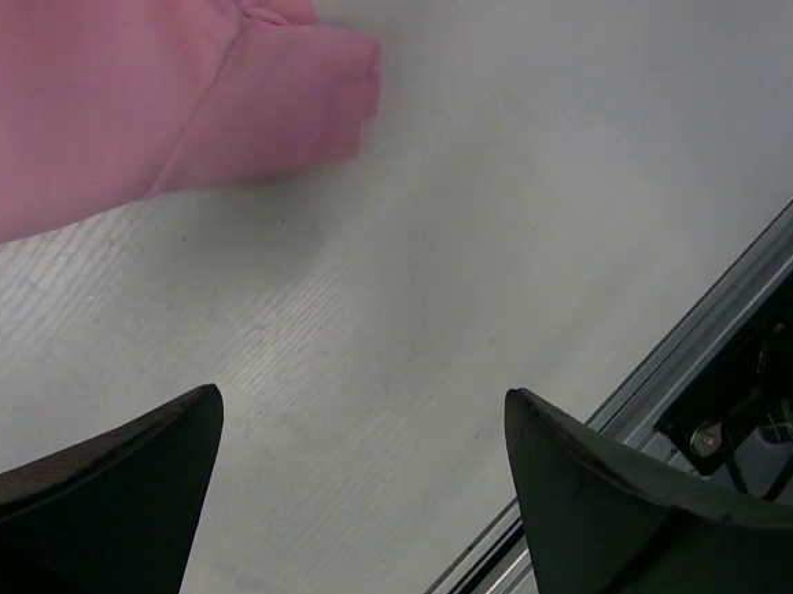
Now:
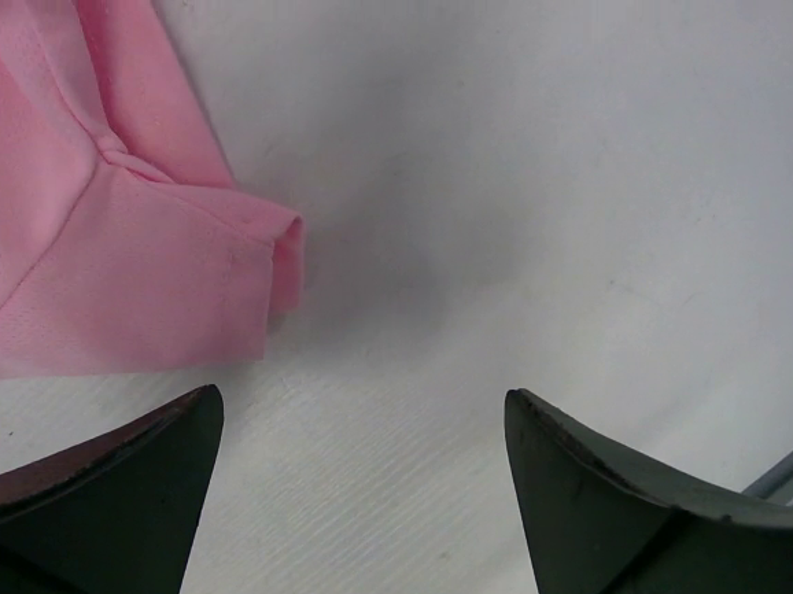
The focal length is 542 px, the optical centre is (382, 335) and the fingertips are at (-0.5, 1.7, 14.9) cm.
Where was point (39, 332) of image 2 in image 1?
[210, 146]
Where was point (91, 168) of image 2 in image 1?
[238, 23]
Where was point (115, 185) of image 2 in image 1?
[253, 32]
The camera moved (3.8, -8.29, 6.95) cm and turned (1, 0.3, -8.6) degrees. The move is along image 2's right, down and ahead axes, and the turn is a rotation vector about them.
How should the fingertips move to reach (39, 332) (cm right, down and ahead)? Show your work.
Match in image 1: (210, 146)
Lens distortion: small
With the camera's turn undone = (210, 146) rotated by (-1, -0.3, 8.6) degrees = (237, 133)
Parallax in y = 133 - 332 = -199 px
Pixels from centre = 133 - 335 = -202 px
Depth = (focal length * move down - pixels from centre * move ahead) / parallax = (542 * (-8.29) - (-202) * 6.95) / (-199) = (-4493.18 - (-1403.9)) / (-199) = -3089.28 / (-199) = 15.5 cm
Right of the camera ≈ -10.0 cm
Down from the camera ≈ -0.1 cm
Offset = (right, down, depth) - fingertips = (-10.0, -0.1, 15.5) - (-0.5, 1.7, 14.9) = (-9.5, -1.8, 0.6) cm
Between the fingers? no
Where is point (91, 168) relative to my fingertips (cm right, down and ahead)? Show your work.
Match in image 1: (238, 23)
Lens distortion: small
With the camera's turn undone = (238, 23) rotated by (-1, -0.3, 8.6) degrees = (284, 17)
Parallax in x = 284 - 91 = 193 px
Pixels from centre = 284 - 382 = -98 px
Depth = (focal length * move right - pixels from centre * move ahead) / parallax = (542 * 3.8 - (-98) * 6.95) / 193 = (2059.6 - (-681.1)) / 193 = 2740.7 / 193 = 14.2 cm
Right of the camera = (x - centre x) * depth / focal length = (91 - 382) * 14.2 / 542 = -7.6 cm
Down from the camera = (y - centre y) * depth / focal length = (168 - 335) * 14.2 / 542 = -4.4 cm
Offset = (right, down, depth) - fingertips = (-7.6, -4.4, 14.2) - (-0.5, 1.7, 14.9) = (-7.1, -6.1, -0.7) cm
Between the fingers? no
